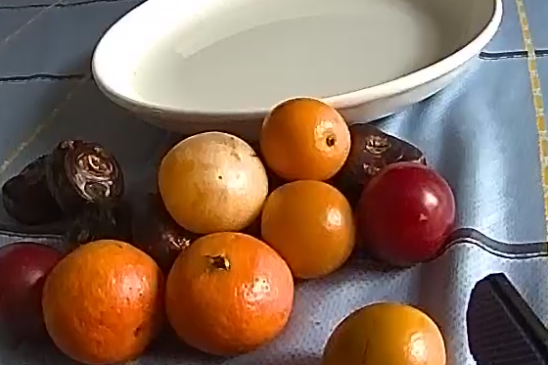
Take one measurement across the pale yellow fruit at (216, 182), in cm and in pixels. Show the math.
Actual span ≈ 4.2 cm
Endpoints: (158, 182), (267, 182)
Apparent span = 267 - 158 = 109 px
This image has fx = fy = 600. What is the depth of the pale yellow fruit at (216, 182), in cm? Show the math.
Depth = focal length * actual span / apparent span = 600 * 4.2 / 109 = 23.1 cm
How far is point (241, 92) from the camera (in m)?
0.36
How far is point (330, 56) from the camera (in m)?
0.38
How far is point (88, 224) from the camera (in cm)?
25.1
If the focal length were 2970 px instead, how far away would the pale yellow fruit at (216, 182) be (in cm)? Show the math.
Depth = focal length * actual span / apparent span = 2970 * 4.2 / 109 = 114.4 cm
